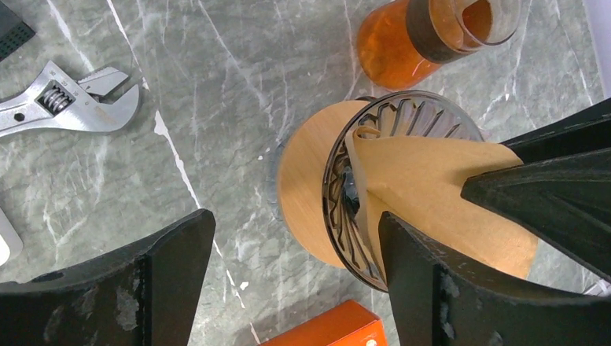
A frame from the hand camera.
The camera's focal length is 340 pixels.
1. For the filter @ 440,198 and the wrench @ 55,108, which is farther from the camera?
The wrench
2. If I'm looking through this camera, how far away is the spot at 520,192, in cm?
14.1 cm
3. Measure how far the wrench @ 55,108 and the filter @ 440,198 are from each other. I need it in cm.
27.9 cm
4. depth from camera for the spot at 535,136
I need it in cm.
15.3 cm
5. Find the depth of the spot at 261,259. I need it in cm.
32.7 cm
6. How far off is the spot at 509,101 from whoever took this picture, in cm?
43.9 cm
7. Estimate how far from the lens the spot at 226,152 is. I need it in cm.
31.4 cm
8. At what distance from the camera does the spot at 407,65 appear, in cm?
31.6 cm
